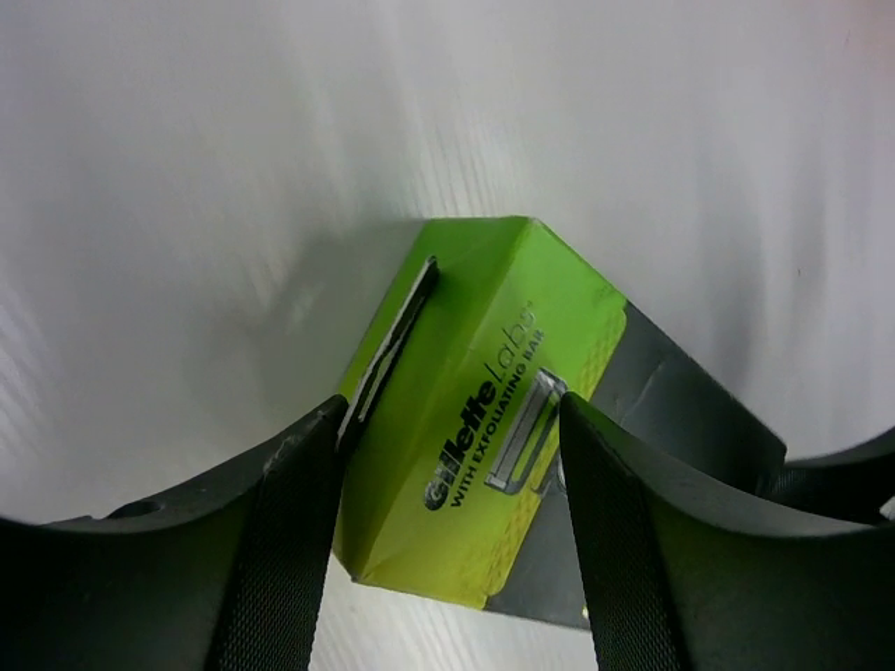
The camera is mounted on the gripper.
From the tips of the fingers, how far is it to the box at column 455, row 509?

approximately 0.028 metres

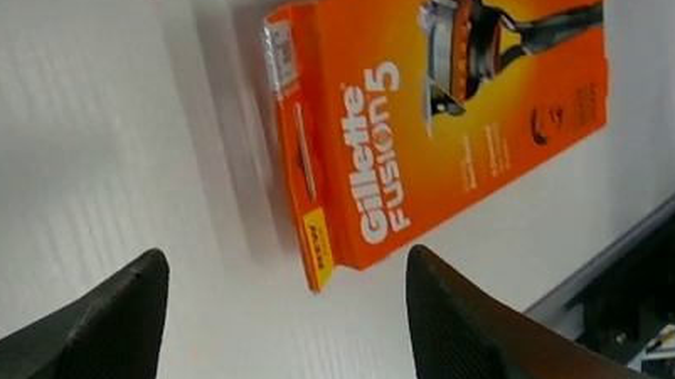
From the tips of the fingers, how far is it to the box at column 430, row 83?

approximately 0.131 metres

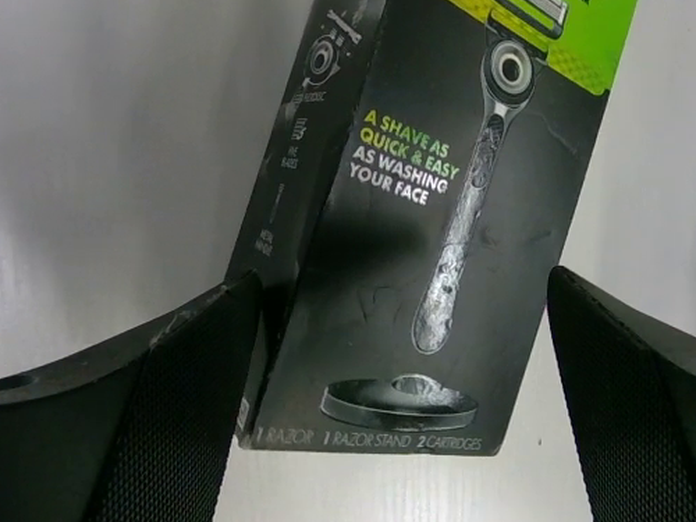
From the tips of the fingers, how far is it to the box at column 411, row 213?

approximately 0.020 metres

